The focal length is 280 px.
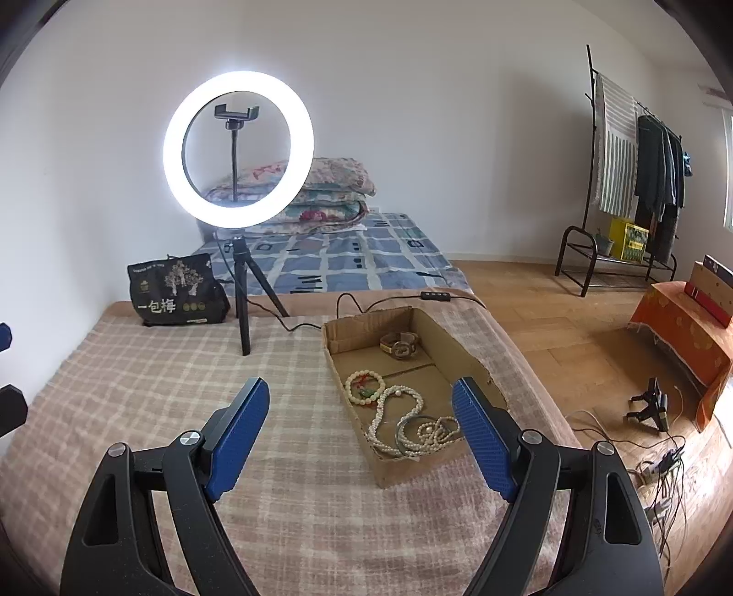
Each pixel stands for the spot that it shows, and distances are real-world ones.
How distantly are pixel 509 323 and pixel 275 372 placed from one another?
1059 millimetres

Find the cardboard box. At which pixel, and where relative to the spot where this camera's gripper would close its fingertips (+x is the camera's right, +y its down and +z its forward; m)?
(440, 349), offset (0.121, 0.031, 0.288)

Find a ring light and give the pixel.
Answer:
[237, 149]

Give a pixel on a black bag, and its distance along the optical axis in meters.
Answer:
(177,294), 0.504 meters

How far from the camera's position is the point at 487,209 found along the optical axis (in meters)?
1.611

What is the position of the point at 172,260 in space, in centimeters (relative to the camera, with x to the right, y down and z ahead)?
(-38.3, -9.1, 48.0)

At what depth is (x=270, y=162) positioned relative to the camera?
1.431 m

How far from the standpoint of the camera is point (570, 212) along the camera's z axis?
158.3cm

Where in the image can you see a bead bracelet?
(365, 387)

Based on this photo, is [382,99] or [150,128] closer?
[150,128]

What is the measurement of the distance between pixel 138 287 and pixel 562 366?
4.409 ft

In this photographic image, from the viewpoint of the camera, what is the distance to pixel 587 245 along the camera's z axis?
1.507 meters

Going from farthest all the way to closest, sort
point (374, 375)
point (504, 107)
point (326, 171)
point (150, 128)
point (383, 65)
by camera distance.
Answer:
point (504, 107) → point (383, 65) → point (326, 171) → point (150, 128) → point (374, 375)

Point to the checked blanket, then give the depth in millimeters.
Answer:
[183, 389], 369 millimeters

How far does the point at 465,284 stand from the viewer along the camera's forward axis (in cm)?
73.6

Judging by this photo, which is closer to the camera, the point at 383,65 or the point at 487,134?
the point at 383,65

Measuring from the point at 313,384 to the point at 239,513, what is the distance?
218 millimetres

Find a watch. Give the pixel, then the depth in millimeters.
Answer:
(401, 344), 433 millimeters

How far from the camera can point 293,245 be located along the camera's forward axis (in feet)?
3.414

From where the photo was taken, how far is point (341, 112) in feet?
4.314

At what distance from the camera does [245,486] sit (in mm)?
248

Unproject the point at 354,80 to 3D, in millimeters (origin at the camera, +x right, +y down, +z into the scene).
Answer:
(-31, -1262, 1216)

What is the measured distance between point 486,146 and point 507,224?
542 mm
